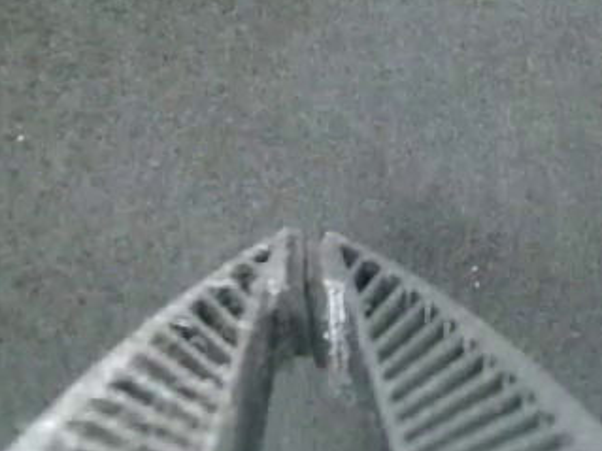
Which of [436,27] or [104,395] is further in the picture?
[436,27]

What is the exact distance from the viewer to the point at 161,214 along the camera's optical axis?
17.0 cm

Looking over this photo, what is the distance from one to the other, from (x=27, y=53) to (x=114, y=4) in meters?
0.020

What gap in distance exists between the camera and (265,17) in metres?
0.183

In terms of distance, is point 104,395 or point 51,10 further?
point 51,10

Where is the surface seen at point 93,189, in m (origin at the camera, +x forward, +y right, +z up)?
(0.170, -0.040, 0.007)

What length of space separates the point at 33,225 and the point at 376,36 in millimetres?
80

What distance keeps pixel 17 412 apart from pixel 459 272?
8.5 cm

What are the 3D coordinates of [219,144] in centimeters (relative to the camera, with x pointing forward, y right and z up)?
(17.5, -1.6, 1.7)

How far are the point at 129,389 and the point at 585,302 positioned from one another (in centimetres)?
10.5

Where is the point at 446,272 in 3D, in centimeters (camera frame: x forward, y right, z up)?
(17.2, 2.9, -1.0)

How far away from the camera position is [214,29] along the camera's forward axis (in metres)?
0.182

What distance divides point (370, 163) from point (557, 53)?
0.053m

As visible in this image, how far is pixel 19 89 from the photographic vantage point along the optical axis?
17.5 centimetres

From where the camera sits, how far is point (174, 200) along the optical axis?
0.562 feet

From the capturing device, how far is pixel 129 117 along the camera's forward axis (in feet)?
0.573

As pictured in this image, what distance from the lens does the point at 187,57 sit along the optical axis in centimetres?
17.9

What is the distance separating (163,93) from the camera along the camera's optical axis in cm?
17.7

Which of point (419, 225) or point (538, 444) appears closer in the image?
point (538, 444)

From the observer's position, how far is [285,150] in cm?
17.6
